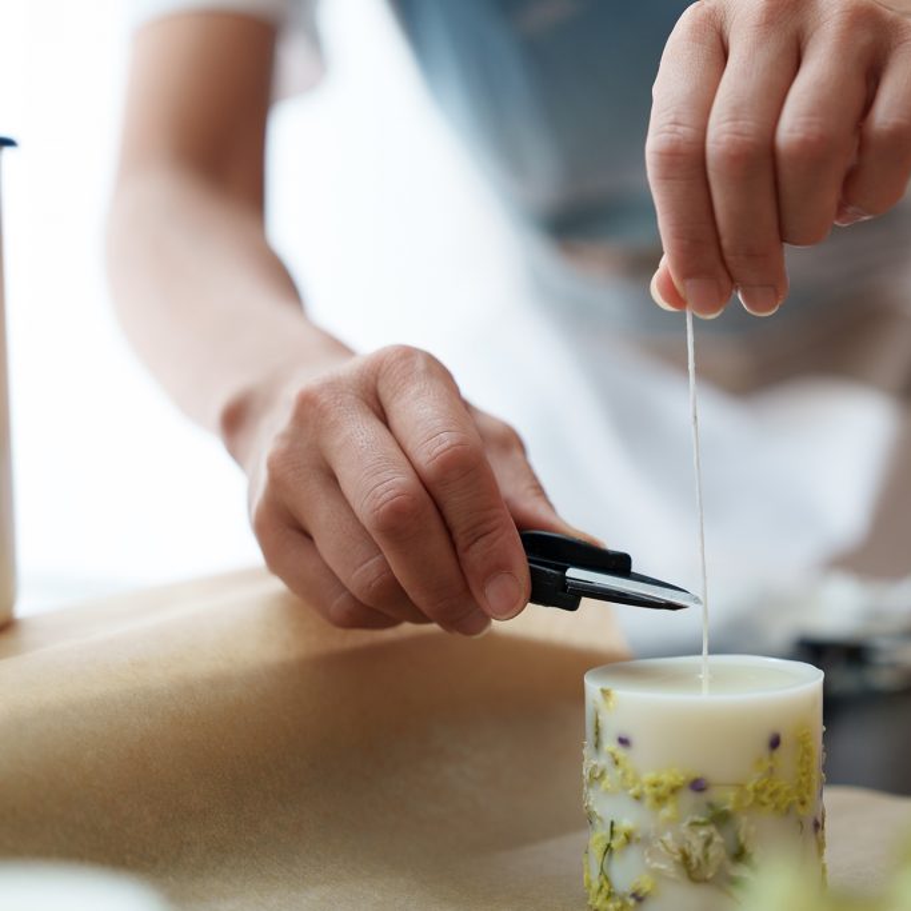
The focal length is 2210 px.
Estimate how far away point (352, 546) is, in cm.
59.3
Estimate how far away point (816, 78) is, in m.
0.535
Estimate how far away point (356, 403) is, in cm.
60.1
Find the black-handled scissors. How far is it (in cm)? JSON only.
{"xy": [592, 576], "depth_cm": 55.9}
